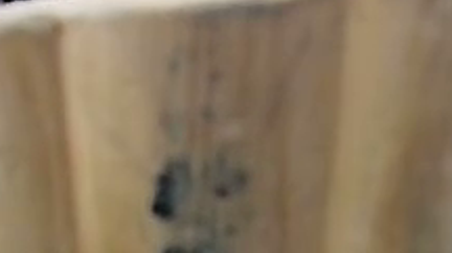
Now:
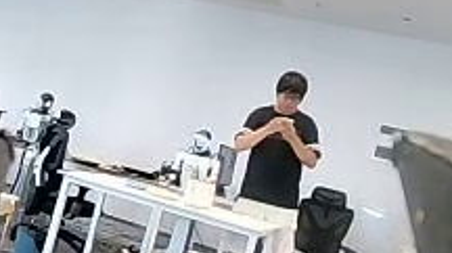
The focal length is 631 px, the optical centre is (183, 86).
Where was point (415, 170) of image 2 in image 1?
on the gripper
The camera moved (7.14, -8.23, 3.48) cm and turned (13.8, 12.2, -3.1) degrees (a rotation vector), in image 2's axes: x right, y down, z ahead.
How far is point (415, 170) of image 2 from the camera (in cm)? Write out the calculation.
Same point in image 1: it moves with the camera, so can't triangulate
Depth ≈ 8.4 cm
